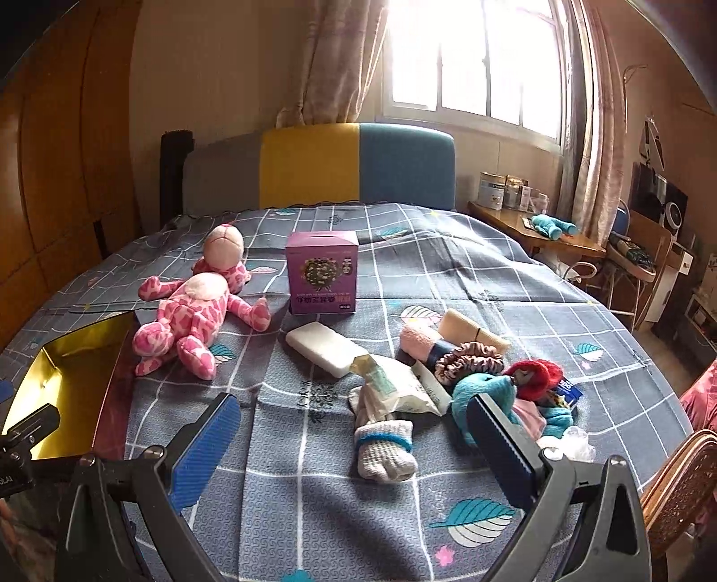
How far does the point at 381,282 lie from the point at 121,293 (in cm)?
63.0

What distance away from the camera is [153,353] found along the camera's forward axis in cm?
26.6

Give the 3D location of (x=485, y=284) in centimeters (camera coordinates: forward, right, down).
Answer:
(51.6, 27.3, -5.9)

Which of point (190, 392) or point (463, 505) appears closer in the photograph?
point (463, 505)

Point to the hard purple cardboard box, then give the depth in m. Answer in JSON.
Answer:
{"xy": [323, 278], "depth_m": 0.395}

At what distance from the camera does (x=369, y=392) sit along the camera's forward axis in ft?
0.86

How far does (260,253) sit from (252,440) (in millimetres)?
518

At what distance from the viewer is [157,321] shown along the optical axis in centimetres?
28.8

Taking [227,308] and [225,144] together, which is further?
[225,144]

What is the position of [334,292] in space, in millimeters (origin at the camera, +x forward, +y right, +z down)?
(412, -27, -31)

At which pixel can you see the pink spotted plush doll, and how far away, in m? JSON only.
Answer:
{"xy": [193, 314], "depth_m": 0.312}

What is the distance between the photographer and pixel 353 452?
0.24m

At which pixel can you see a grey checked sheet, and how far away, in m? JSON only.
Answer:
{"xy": [448, 278], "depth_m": 0.536}

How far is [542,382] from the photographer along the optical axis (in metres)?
0.24

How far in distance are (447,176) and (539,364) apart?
895 millimetres

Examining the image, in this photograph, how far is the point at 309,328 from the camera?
1.227 ft

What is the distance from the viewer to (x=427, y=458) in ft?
0.77

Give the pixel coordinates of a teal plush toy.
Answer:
(484, 394)

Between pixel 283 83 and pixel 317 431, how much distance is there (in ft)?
4.42

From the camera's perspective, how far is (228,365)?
326 millimetres

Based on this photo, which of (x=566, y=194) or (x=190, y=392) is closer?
(x=190, y=392)
